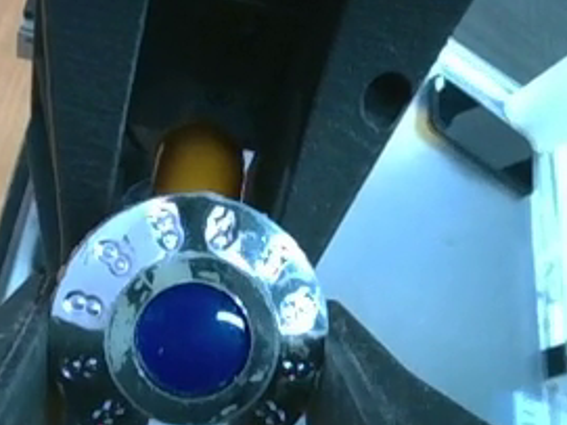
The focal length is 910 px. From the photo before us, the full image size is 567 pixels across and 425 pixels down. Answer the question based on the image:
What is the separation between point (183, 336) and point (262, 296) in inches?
0.50

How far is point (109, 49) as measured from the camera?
0.144 metres

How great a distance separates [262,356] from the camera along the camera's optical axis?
13.0 centimetres

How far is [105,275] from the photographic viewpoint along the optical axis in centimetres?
12.7

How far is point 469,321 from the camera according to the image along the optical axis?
82.2cm

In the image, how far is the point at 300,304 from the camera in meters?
0.132

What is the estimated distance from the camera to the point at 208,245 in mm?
130

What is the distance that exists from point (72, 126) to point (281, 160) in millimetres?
38

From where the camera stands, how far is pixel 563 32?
3.172 m

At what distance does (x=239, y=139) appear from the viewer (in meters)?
0.188

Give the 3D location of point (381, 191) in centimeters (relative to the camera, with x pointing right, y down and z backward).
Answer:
(8.4, -1.9, -81.4)

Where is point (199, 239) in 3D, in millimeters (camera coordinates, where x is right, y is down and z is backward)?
(-12, 4, -130)

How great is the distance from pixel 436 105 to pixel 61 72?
786mm

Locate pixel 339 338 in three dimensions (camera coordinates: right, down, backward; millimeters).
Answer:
(7, 16, -121)

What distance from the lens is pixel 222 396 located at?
0.426 feet

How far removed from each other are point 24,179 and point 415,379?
0.510m
